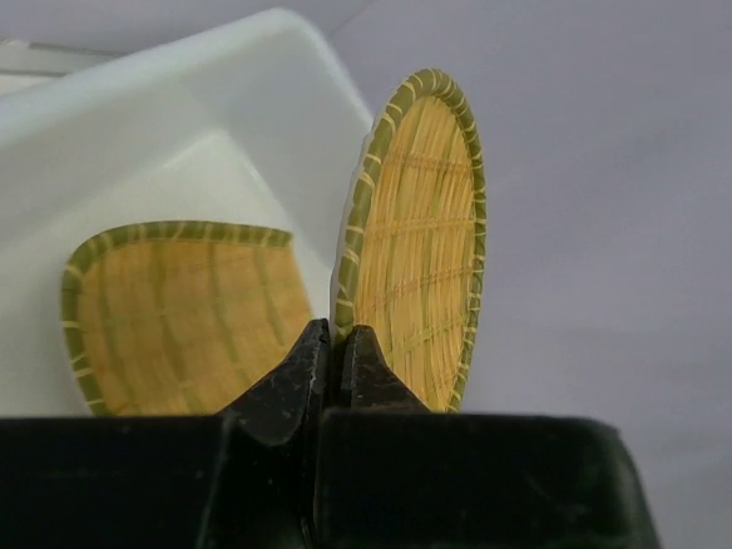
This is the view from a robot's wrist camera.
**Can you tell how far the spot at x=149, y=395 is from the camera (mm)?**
Around 308 millimeters.

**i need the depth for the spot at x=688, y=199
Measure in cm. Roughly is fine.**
About 45 centimeters.

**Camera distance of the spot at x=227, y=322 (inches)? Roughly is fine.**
About 15 inches from the camera.

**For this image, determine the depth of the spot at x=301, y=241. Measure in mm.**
The spot at x=301, y=241 sits about 483 millimeters away.

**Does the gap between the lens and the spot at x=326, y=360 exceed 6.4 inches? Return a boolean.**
False

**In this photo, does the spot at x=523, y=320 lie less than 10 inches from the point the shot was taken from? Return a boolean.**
False

